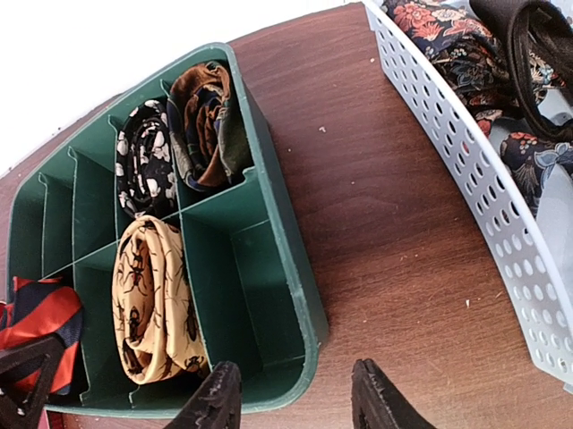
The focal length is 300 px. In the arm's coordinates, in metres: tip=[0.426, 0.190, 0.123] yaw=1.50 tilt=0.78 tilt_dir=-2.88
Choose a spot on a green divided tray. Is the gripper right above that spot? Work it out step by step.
Green divided tray: at (252, 279)
Where the gripper would land: (312, 364)
Error right in the picture ~ -0.066 m
Error up in the picture ~ 0.045 m
Picture right, in the arm's axes = (cos(yaw), sin(yaw)) = (cos(1.50), sin(1.50)) = (0.071, 0.997)
Picture up, in the arm's axes = (-sin(yaw), cos(yaw)) = (-0.997, 0.071)
Move = error right * picture right + error up * picture up = -0.066 * (0.071, 0.997) + 0.045 * (-0.997, 0.071) = (-0.050, -0.063) m
Goal = tip + move = (0.426, 0.190) + (-0.050, -0.063) = (0.376, 0.127) m
Distance to move = sqrt((-0.050)**2 + (-0.063)**2) = 0.080 m
Lined up (within 0.02 m)? 0.080 >= 0.02, so no
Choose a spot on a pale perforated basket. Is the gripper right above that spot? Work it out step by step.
Pale perforated basket: at (538, 292)
Where the gripper would land: (312, 364)
Error right in the picture ~ 0.115 m
Error up in the picture ~ 0.018 m
Picture right, in the arm's axes = (cos(yaw), sin(yaw)) = (cos(1.50), sin(1.50)) = (0.071, 0.997)
Picture up, in the arm's axes = (-sin(yaw), cos(yaw)) = (-0.997, 0.071)
Move = error right * picture right + error up * picture up = 0.115 * (0.071, 0.997) + 0.018 * (-0.997, 0.071) = (-0.010, 0.116) m
Goal = tip + move = (0.426, 0.190) + (-0.010, 0.116) = (0.416, 0.306) m
Distance to move = sqrt((-0.010)**2 + 0.116**2) = 0.116 m
Lined up (within 0.02 m)? 0.116 >= 0.02, so no
